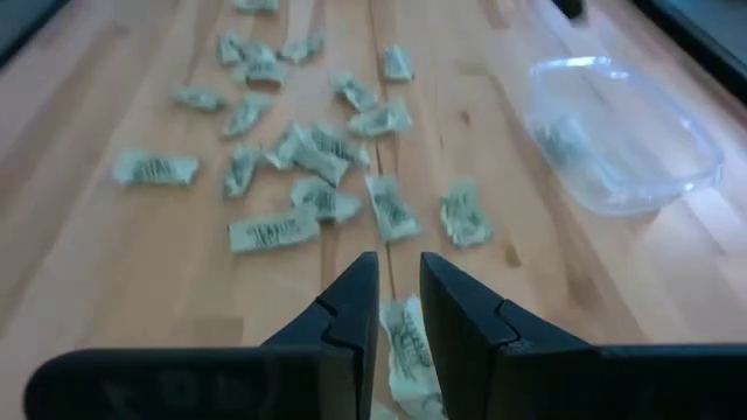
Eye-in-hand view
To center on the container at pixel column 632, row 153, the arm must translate right.
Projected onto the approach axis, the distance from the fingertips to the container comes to 22 centimetres.
